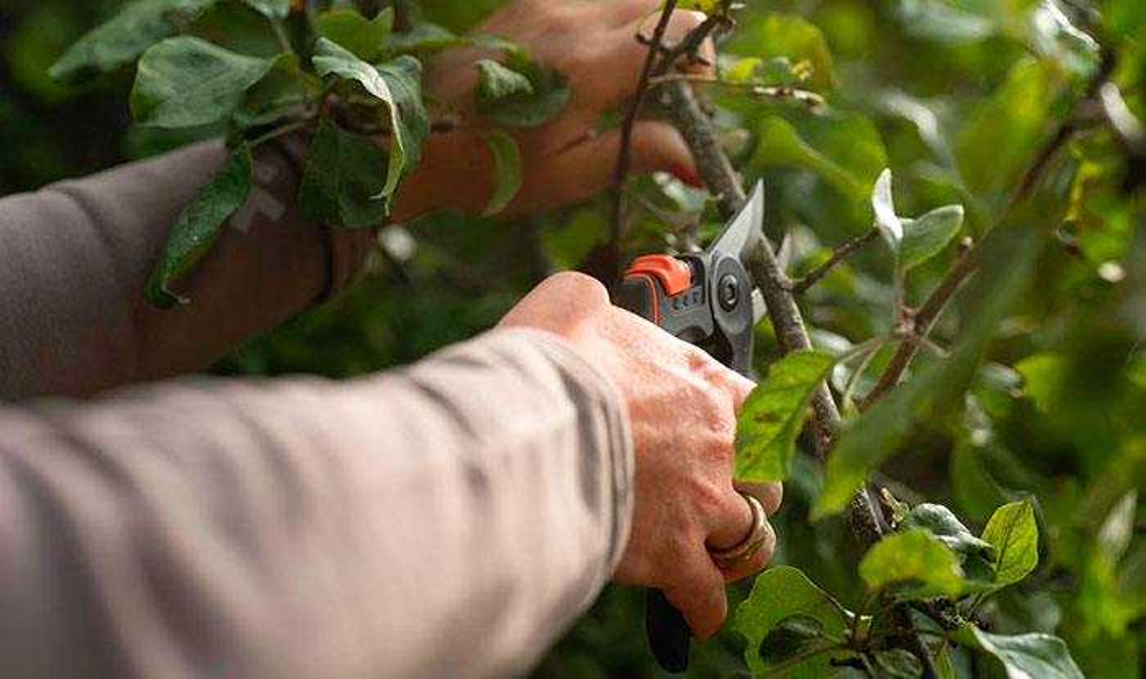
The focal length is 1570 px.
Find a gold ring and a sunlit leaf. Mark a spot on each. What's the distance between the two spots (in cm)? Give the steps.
Gold ring: pixel (748, 542), depth: about 45.1 cm
Sunlit leaf: pixel (387, 97), depth: about 46.6 cm
Difference in the image plane: about 16.8 cm
Depth difference = 46.6 - 45.1 = 1.5 cm
Distance = sqrt(difference in the image plane^2 + depth difference^2) = sqrt(16.8^2 + 1.5^2) = 16.9 cm
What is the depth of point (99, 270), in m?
0.57
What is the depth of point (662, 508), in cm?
43.2
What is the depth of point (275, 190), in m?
0.61
